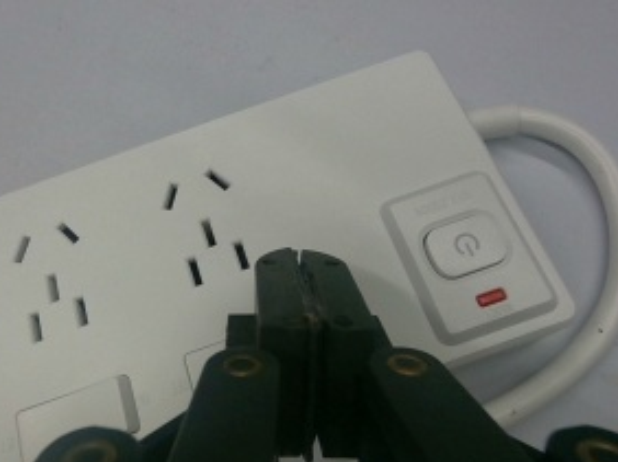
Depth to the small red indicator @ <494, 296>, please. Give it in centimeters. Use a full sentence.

The distance between the lens and the small red indicator @ <494, 296> is 10.9 cm.

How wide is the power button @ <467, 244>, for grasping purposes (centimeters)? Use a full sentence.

Edge to edge, the power button @ <467, 244> spans 1.3 cm.

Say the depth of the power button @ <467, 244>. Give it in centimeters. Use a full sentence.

The power button @ <467, 244> lies at roughly 11.4 cm from the camera.

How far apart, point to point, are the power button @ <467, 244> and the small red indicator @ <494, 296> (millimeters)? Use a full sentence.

The power button @ <467, 244> and the small red indicator @ <494, 296> sit about 14 mm from each other.

